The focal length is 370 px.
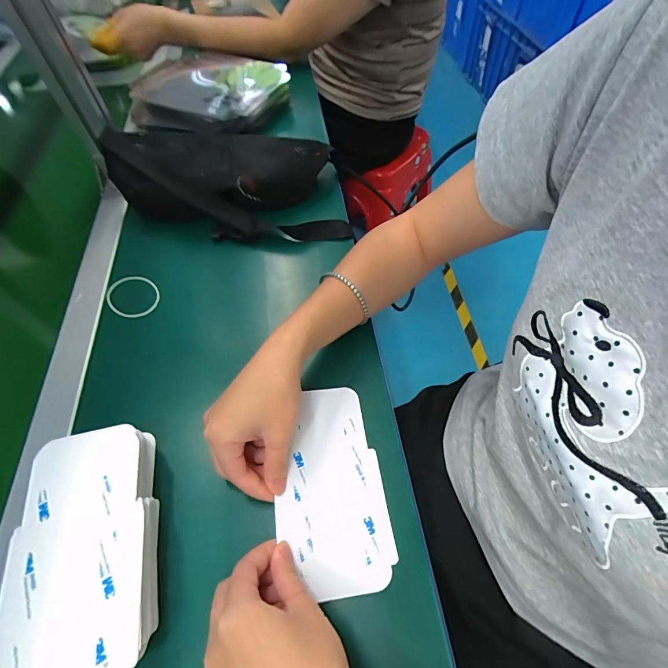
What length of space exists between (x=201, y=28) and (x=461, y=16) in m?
1.812

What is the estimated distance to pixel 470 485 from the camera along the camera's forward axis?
389 mm

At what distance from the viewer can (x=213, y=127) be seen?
1.833ft

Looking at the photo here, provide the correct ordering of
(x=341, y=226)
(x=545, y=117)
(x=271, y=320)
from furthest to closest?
1. (x=341, y=226)
2. (x=271, y=320)
3. (x=545, y=117)

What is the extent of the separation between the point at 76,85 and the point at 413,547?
585 mm

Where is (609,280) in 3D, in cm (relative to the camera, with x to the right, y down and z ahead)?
(15.0, -2.9, 20.3)

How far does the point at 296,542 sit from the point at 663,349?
0.264 metres

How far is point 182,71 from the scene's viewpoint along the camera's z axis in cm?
63.8

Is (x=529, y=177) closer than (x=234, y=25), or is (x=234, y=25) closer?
(x=529, y=177)

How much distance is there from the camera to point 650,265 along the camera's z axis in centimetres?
18.4

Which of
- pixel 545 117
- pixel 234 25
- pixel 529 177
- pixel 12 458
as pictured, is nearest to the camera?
pixel 545 117

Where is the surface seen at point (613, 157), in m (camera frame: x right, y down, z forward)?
(0.149, -0.094, 0.199)

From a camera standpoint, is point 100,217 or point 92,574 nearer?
point 92,574

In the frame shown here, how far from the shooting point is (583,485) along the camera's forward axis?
0.221m

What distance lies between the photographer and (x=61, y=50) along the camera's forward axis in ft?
1.285

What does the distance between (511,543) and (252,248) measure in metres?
0.421

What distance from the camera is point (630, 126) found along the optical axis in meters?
0.190

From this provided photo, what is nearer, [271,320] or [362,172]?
[271,320]

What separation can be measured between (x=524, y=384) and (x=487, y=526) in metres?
0.175

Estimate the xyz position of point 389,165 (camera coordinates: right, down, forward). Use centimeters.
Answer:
(14.3, -43.1, 95.8)

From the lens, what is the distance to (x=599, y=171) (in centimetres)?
20.6

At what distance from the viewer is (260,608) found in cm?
21.9

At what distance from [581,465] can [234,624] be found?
0.723 ft
